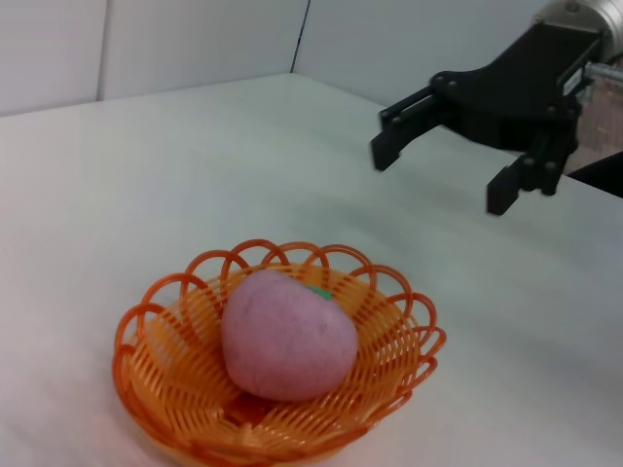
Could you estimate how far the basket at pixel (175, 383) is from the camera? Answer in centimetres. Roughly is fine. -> Approximately 25 centimetres.
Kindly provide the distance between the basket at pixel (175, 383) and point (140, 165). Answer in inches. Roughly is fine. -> That's roughly 9 inches.
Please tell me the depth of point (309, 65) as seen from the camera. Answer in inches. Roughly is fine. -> I'd estimate 32 inches.
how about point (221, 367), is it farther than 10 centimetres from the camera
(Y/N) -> Y.
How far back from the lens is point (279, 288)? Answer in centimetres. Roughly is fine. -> Depth: 27 centimetres.
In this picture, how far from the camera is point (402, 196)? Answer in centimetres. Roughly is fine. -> Maybe 53 centimetres.
